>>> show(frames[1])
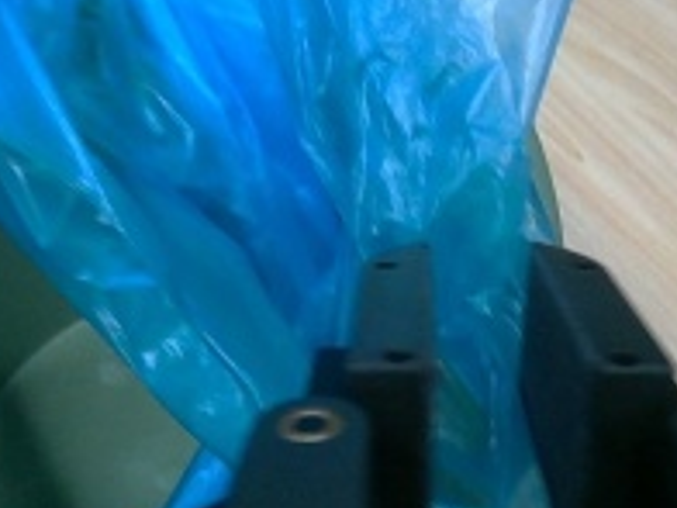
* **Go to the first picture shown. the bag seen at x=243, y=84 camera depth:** 0.14 m
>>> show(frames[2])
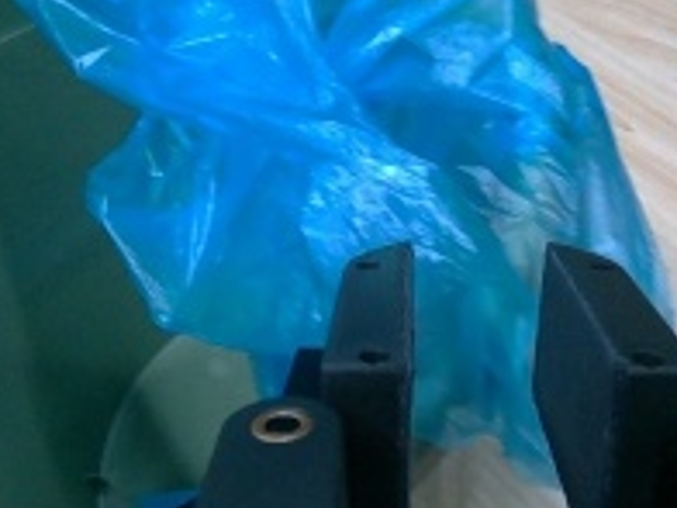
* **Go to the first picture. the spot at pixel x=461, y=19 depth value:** 0.13 m
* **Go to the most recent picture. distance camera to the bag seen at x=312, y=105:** 0.13 m
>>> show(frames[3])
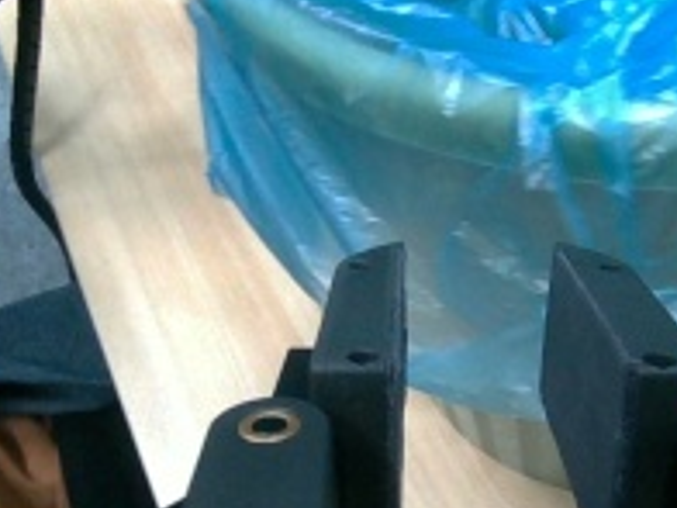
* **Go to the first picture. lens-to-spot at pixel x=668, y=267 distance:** 0.35 m
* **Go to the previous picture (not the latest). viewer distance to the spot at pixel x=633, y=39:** 0.44 m
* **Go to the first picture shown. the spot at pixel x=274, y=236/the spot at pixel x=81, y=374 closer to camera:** the spot at pixel x=274, y=236
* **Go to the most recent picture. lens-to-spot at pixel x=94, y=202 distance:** 0.41 m
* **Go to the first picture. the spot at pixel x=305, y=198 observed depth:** 0.14 m
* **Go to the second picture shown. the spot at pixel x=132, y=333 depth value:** 0.35 m
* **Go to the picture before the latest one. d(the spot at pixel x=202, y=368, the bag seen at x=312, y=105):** 0.25 m
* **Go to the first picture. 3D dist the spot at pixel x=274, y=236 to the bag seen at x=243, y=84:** 0.03 m
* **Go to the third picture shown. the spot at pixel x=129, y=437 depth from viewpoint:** 0.37 m
